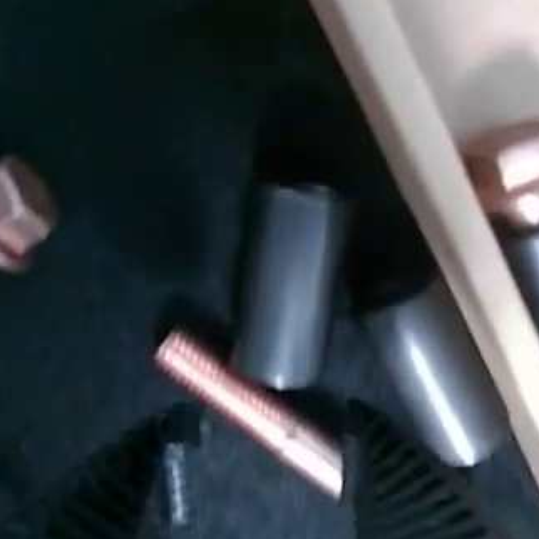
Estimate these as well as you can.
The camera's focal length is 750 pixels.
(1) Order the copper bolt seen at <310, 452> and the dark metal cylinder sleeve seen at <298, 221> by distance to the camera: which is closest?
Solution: Looks like the dark metal cylinder sleeve.
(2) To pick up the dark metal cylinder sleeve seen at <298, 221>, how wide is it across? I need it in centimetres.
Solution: roughly 1.6 centimetres
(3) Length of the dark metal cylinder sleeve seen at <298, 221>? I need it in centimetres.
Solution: That's around 3.5 centimetres.
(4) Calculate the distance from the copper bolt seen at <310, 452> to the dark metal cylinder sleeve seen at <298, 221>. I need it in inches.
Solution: My estimate is 2.0 inches.
